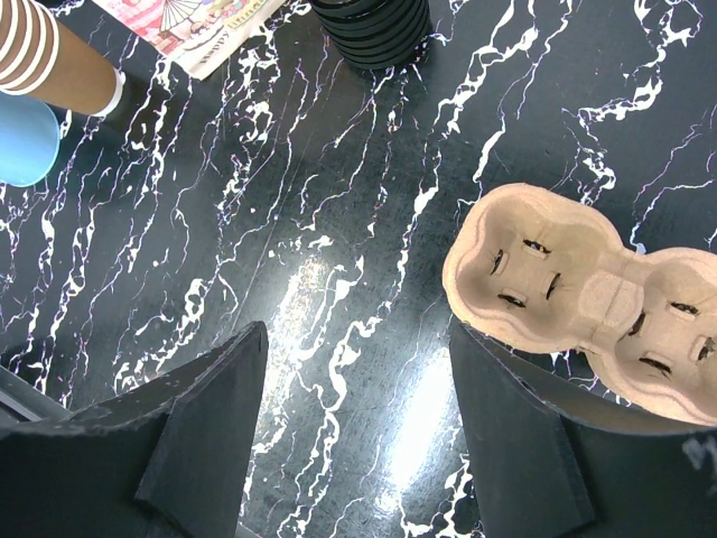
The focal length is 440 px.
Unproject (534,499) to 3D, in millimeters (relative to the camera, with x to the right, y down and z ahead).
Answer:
(31, 40, 78)

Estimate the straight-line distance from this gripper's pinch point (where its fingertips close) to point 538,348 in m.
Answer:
0.184

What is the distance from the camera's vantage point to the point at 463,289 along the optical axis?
30.8cm

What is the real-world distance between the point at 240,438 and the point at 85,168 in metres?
0.504

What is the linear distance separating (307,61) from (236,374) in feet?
1.299

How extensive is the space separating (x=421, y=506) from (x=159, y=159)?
0.434 m

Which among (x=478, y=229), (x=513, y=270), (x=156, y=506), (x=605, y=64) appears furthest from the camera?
(x=605, y=64)

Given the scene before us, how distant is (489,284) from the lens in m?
0.336

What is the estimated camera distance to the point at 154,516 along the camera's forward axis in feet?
0.229

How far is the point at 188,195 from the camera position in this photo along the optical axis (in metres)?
0.459

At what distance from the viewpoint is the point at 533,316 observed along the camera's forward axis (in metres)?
0.320

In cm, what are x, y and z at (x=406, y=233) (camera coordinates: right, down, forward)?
(3.9, -3.6, 39.6)

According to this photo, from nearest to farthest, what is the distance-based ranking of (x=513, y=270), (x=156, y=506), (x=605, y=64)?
(x=156, y=506) → (x=513, y=270) → (x=605, y=64)

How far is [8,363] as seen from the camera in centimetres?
51.7

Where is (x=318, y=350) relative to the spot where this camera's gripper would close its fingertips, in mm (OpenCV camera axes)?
(-40, 53, 265)

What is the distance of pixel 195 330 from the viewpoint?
450 millimetres

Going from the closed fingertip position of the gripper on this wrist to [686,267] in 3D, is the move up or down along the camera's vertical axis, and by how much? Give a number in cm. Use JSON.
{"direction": "up", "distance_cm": 2.4}

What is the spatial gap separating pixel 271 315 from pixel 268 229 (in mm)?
85

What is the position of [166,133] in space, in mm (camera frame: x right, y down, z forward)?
(-212, -151, 470)

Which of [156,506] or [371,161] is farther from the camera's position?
[371,161]

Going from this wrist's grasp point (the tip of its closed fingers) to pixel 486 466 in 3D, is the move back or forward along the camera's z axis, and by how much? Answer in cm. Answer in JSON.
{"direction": "back", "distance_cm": 4.1}

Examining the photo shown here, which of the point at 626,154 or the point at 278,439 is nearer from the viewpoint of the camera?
the point at 626,154

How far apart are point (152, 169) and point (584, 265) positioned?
16.97 inches

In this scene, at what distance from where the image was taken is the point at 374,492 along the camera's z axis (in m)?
0.394

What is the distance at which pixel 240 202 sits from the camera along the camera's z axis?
44.2cm

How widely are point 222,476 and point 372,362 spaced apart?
11.98 inches

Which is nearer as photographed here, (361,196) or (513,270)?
(513,270)
